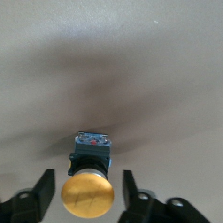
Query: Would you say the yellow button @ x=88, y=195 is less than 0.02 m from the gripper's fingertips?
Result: No.
